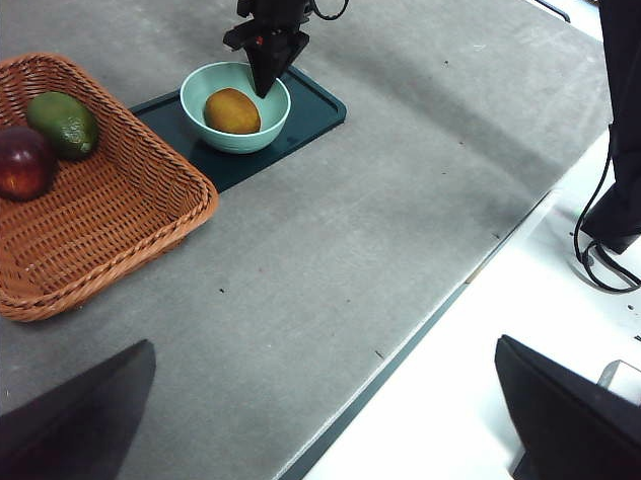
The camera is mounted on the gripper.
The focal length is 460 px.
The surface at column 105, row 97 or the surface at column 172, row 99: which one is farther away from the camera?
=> the surface at column 172, row 99
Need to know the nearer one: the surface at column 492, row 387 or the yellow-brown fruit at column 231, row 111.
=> the surface at column 492, row 387
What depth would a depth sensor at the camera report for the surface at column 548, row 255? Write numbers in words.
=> twenty-one inches
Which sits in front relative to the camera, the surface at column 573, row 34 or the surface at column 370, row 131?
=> the surface at column 370, row 131
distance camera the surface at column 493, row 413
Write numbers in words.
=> sixteen inches
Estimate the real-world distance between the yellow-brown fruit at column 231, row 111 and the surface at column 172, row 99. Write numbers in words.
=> four inches
